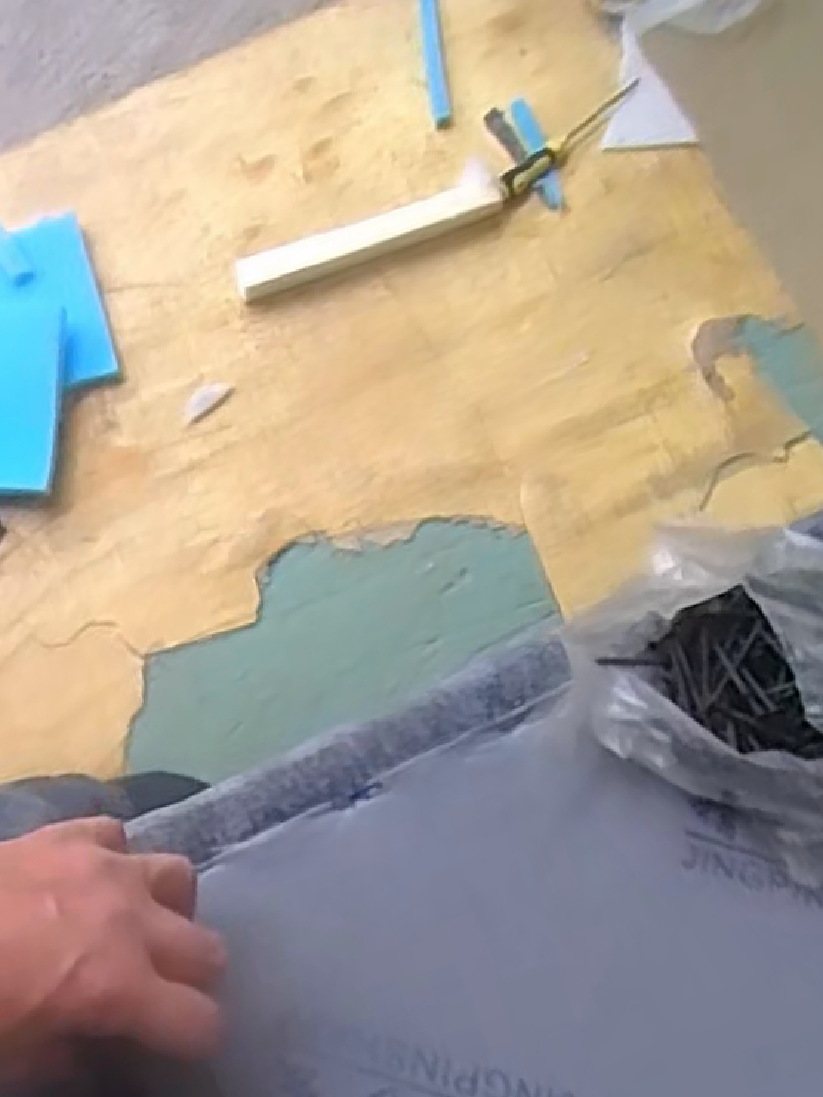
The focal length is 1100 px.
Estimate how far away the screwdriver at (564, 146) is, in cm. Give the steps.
Opposite edges: (500, 185), (639, 83)
True size across the line of sight ≈ 21.5 cm
Size in pixels = √((639 - 500)² + (185 - 83)²) = 172 px
Depth = focal length · true size / size in pixels = 1100 · 21.5 / 172 = 137.5 cm
